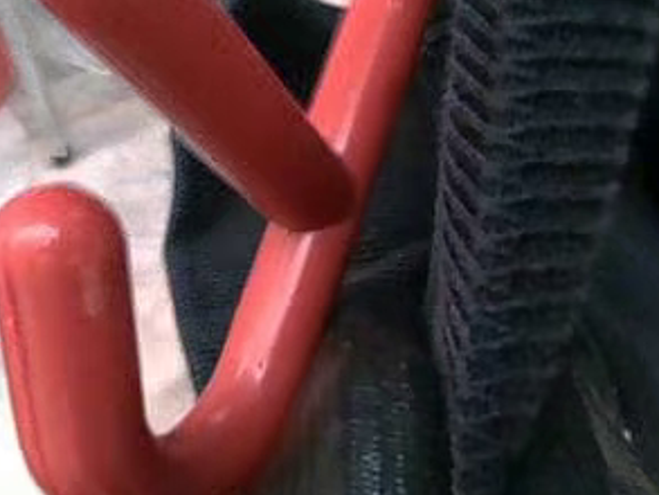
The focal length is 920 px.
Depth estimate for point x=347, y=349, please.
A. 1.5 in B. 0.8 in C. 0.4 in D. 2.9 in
D
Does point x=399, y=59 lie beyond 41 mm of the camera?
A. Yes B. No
A
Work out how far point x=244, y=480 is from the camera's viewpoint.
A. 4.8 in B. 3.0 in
B
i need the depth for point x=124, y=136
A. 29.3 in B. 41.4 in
B
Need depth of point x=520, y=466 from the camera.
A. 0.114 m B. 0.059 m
B
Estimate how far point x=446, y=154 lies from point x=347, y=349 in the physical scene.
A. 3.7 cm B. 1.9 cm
B
